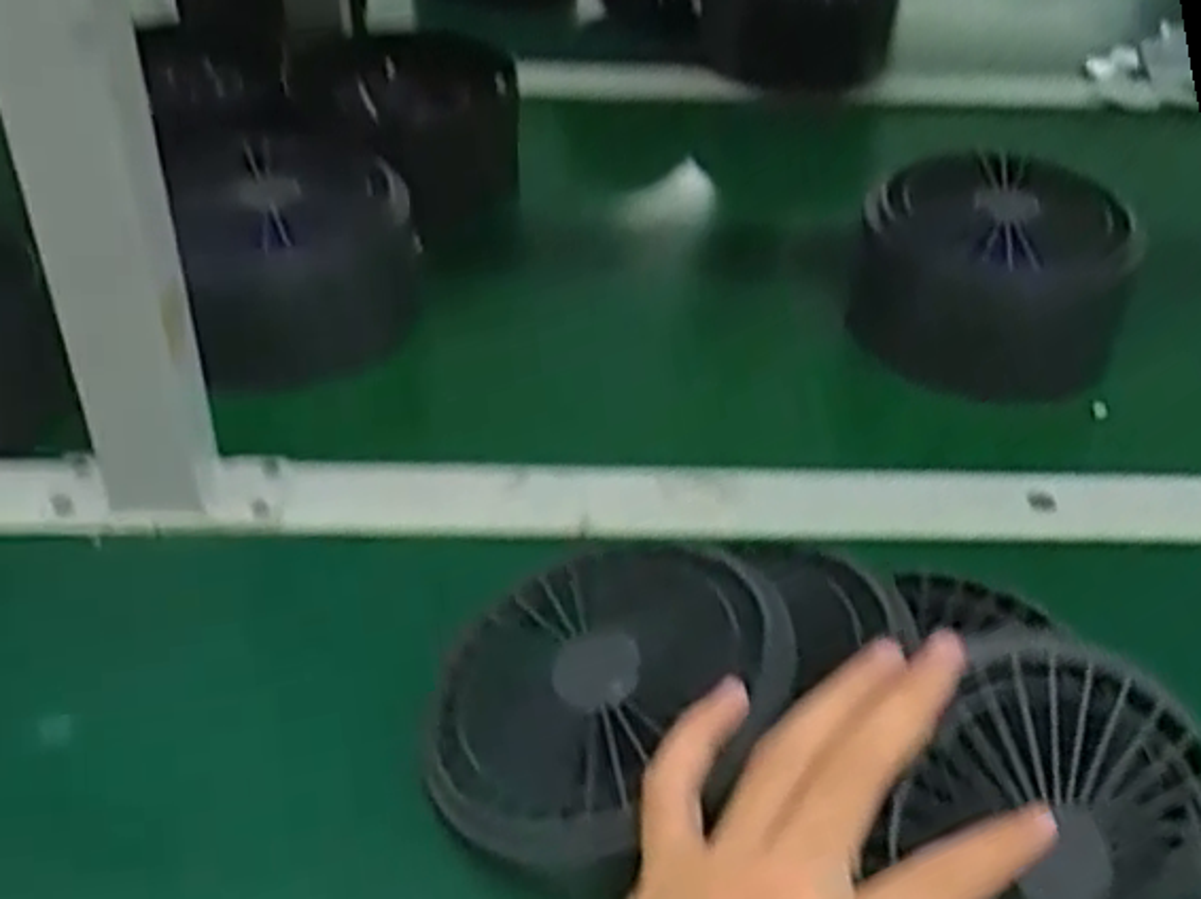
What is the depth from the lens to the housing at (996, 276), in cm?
66.2
